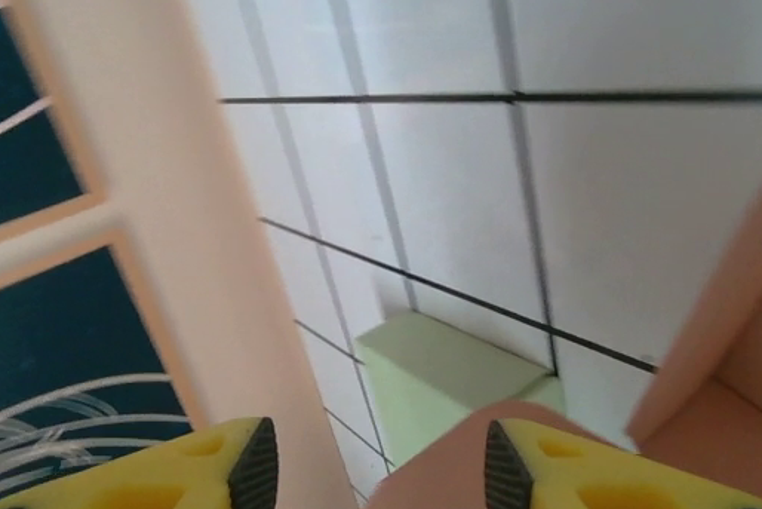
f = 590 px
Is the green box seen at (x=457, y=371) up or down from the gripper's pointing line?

down

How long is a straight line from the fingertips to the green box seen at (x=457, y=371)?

about 0.185 metres

